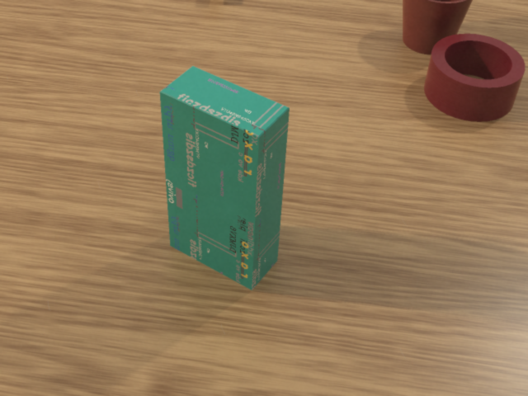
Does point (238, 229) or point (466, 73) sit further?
point (466, 73)

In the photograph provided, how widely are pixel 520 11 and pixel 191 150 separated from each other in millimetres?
626

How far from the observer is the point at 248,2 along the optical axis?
1046 millimetres

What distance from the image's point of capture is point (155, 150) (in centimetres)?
82.9

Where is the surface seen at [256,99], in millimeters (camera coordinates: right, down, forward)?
(-5, -76, 605)

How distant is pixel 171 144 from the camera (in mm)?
640

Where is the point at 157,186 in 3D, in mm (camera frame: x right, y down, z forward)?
(-107, -11, 791)

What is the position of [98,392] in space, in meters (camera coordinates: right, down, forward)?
(-0.132, 0.155, 0.624)

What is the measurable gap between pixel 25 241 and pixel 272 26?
1.456 feet

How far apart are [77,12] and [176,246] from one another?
1.414 feet

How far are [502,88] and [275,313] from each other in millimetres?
374

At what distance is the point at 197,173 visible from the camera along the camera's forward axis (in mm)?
643

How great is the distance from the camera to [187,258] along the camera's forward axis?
726 millimetres

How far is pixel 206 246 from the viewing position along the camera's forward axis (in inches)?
27.56

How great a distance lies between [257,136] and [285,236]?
0.641 feet

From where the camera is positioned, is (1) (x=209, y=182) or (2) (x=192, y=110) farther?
(1) (x=209, y=182)

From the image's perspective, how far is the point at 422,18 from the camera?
3.065ft

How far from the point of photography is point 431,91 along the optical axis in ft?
2.944

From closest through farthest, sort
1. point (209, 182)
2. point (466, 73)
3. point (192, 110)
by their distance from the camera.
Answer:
point (192, 110)
point (209, 182)
point (466, 73)

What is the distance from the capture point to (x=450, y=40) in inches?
35.98

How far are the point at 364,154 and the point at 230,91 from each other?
0.266 meters

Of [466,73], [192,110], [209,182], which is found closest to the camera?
[192,110]
